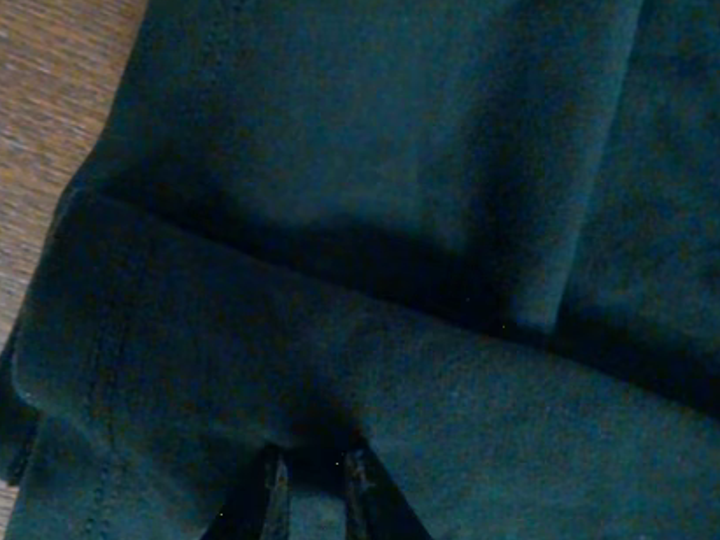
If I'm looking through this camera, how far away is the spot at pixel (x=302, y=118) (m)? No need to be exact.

0.11

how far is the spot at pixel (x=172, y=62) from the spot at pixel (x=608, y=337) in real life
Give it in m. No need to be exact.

0.10

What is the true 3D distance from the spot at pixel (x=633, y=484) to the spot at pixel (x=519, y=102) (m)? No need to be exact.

0.07

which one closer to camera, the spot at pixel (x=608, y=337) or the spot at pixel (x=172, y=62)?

spot at pixel (x=172, y=62)

